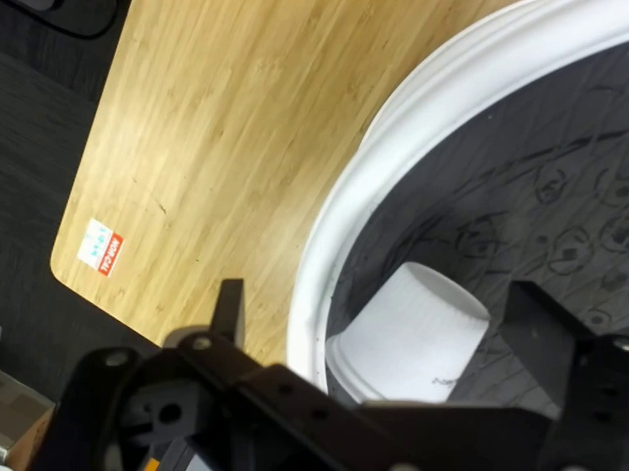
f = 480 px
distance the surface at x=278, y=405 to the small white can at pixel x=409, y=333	82 millimetres
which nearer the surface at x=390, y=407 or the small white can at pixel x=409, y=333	the surface at x=390, y=407
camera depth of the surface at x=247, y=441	96 millimetres
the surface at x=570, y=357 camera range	129 millimetres
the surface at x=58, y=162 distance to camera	1378 millimetres
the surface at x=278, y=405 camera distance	86 millimetres
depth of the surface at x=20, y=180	1434 millimetres
